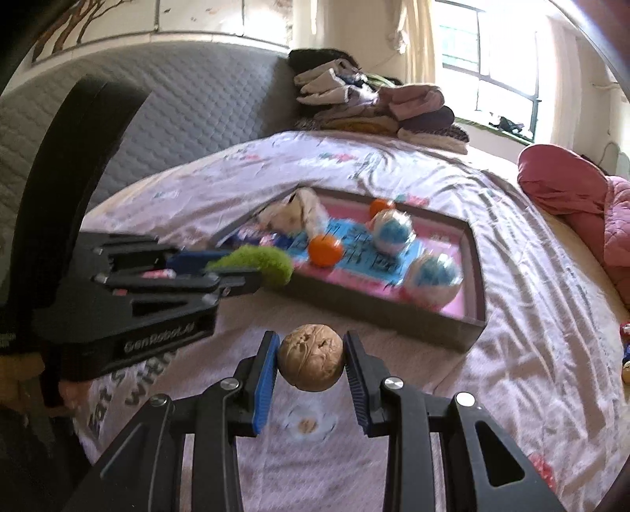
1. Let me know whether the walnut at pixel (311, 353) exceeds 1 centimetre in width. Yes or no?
Yes
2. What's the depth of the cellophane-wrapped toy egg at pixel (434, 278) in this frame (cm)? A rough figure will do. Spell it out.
Seventeen centimetres
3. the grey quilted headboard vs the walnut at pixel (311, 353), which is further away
The grey quilted headboard
